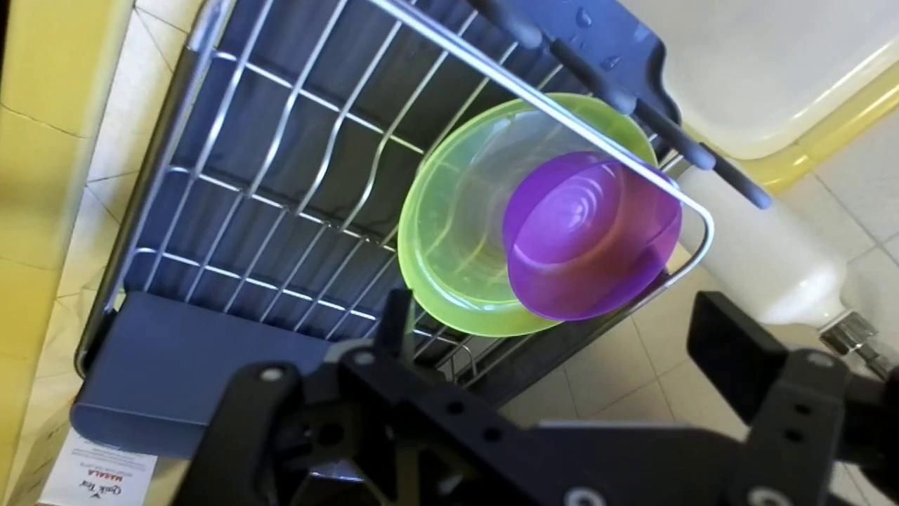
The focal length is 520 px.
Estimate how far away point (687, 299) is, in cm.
51.5
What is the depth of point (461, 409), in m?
0.090
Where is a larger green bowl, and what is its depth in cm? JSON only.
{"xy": [457, 218], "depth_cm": 35.7}
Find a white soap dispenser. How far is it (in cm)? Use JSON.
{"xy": [779, 259], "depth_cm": 36.9}
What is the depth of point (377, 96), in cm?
31.2
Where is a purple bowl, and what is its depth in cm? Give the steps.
Position in the image: (590, 239)
Endpoints: (511, 198), (649, 282)
Size in the image = √((649 − 511)² + (282 − 198)²) = 162 px
Actual size ≈ 11.5 cm
Depth = focal length × actual size ÷ size in the image = 520 × 11.5 ÷ 162 = 36.9 cm
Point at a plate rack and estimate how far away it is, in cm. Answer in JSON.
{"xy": [239, 147], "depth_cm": 32.8}
